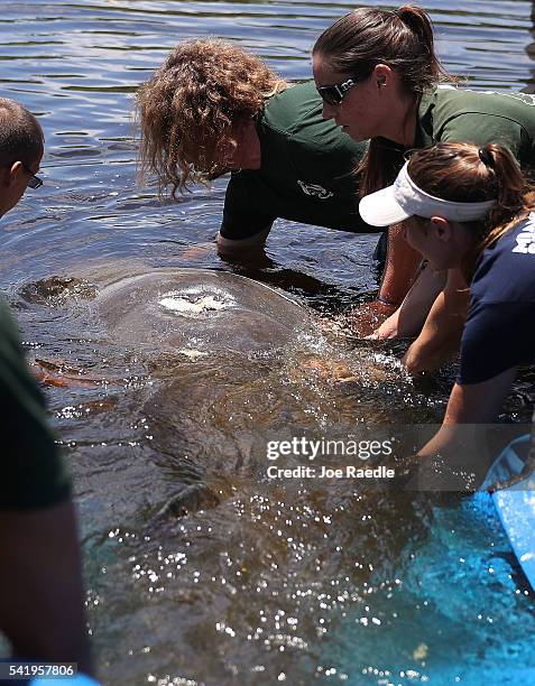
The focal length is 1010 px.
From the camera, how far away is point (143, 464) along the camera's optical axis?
3.35 metres

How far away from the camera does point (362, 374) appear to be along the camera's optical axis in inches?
162

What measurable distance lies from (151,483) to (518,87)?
662 cm

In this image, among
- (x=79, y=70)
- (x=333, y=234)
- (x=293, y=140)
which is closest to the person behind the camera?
(x=293, y=140)

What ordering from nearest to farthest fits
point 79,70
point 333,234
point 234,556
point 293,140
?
point 234,556
point 293,140
point 333,234
point 79,70

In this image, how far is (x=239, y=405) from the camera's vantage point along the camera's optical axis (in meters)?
3.82

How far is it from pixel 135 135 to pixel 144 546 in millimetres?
4945

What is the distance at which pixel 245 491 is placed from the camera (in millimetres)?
3229

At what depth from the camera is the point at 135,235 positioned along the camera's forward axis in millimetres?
6133

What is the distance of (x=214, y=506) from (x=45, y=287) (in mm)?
2471

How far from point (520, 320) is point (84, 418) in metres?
1.62

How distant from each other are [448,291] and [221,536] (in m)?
1.30

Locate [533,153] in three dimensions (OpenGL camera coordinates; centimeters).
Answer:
(103, 73, -388)

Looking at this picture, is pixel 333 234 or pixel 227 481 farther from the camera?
pixel 333 234

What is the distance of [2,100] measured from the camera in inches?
166

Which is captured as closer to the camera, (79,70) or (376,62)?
(376,62)

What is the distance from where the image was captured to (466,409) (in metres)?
3.09

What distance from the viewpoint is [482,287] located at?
294 cm

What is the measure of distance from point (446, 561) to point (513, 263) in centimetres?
89

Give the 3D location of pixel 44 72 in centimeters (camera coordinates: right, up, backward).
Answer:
(-193, 234, -868)

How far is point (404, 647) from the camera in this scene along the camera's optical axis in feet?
8.45

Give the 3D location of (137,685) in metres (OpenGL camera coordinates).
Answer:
(-0.31, -0.82, -2.39)

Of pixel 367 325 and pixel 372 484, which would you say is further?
pixel 367 325
